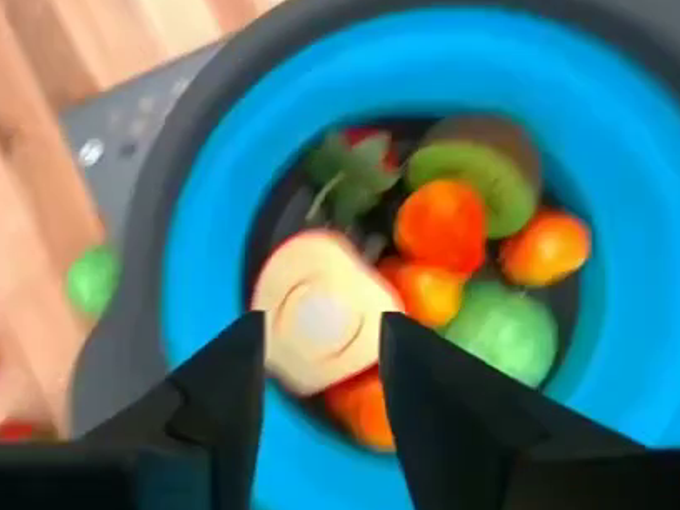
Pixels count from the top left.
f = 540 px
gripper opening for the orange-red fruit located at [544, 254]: 34 mm
